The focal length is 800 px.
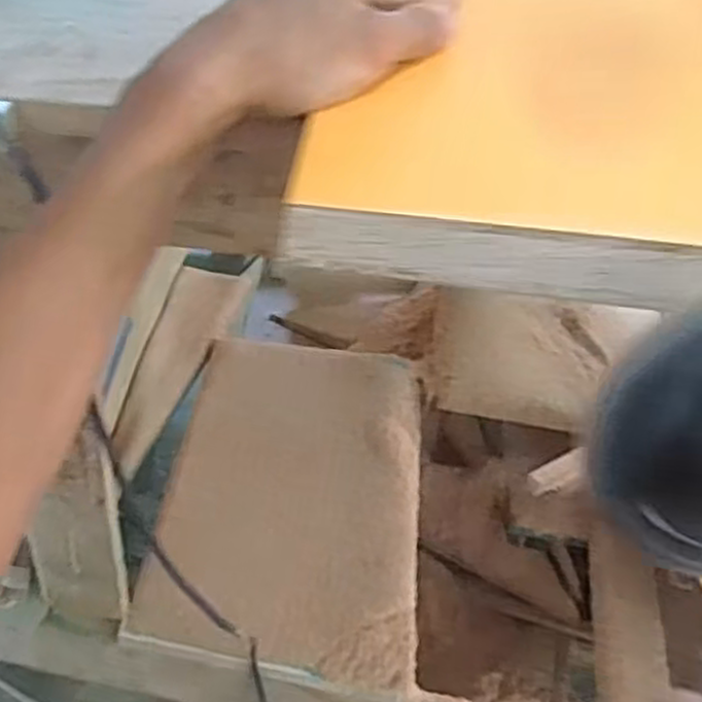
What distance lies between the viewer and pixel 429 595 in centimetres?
107.1

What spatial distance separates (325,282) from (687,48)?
3.065 ft

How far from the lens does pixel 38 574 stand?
0.77 metres

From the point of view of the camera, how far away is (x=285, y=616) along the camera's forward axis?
0.82 meters

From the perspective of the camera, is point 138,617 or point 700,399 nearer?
point 700,399

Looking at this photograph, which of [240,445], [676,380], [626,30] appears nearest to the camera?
[676,380]

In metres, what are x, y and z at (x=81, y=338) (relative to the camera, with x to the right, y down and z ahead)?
(-0.101, -0.005, 0.285)

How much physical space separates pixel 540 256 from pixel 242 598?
0.65 m

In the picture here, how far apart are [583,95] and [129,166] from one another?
42.7 centimetres

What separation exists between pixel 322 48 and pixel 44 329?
0.500 feet

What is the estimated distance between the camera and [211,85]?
29.3cm

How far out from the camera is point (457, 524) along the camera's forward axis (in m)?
1.08

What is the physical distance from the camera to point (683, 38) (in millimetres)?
589

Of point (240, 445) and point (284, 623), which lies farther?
point (240, 445)

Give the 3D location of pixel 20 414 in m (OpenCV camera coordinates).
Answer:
(-0.120, 0.023, 0.274)

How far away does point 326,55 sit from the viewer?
0.31 metres

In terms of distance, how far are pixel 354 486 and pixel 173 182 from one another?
677mm

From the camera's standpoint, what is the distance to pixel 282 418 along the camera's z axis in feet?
3.32

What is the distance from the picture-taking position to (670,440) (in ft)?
0.76

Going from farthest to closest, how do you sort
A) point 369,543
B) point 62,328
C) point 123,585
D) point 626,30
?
1. point 369,543
2. point 123,585
3. point 626,30
4. point 62,328

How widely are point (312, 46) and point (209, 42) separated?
4.0 cm

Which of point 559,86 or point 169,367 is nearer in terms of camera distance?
point 559,86

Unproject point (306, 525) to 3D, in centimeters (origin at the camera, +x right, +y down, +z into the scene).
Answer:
(-5.6, 19.1, 89.9)
